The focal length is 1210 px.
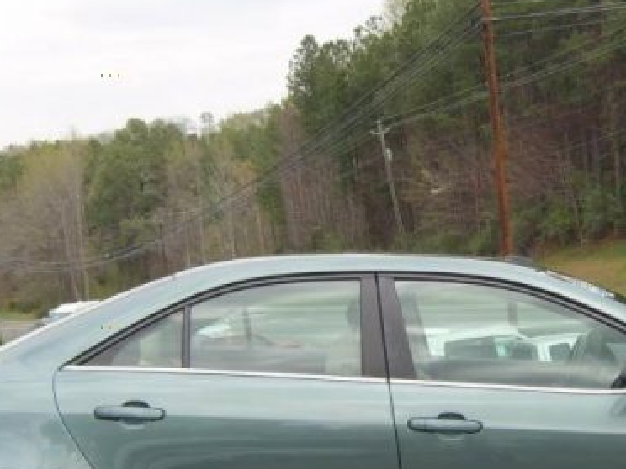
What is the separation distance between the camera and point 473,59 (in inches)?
2427

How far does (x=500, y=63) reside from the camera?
61.9 m

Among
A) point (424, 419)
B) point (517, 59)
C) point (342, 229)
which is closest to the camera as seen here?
point (424, 419)

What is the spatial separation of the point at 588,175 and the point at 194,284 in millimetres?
57678

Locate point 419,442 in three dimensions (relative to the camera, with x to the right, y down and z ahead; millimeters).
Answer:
(361, 706, 4090)

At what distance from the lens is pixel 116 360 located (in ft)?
14.4

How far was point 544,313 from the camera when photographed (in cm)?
434

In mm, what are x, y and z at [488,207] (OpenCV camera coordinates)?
(9002, -1385, 61693)

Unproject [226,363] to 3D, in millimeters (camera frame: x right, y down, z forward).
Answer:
(-304, 461, 4368)

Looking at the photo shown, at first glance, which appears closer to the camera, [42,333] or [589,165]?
[42,333]

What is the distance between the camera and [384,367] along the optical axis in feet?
14.0

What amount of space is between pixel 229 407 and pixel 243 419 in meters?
0.07

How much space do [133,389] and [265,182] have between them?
72749 mm

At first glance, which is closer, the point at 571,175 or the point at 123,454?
the point at 123,454

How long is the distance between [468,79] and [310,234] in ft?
60.7

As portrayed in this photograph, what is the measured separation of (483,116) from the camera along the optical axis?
6364cm

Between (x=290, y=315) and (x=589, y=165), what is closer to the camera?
(x=290, y=315)

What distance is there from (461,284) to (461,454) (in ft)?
2.16

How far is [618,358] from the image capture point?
4.25 m

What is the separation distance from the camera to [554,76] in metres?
59.1

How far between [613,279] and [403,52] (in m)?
23.3

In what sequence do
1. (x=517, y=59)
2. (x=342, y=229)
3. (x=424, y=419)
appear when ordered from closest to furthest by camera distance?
(x=424, y=419), (x=517, y=59), (x=342, y=229)

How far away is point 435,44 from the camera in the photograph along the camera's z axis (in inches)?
2344
